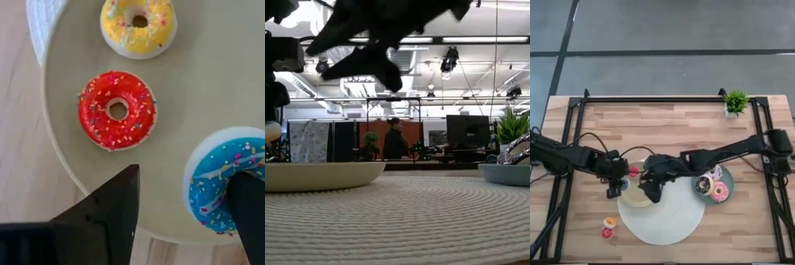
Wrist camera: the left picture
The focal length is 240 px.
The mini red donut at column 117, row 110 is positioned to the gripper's left.
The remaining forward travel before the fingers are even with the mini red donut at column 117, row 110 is 0.053 m.
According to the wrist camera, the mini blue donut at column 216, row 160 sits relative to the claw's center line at 0.015 m up.
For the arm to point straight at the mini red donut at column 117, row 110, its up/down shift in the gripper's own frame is 0.018 m up.
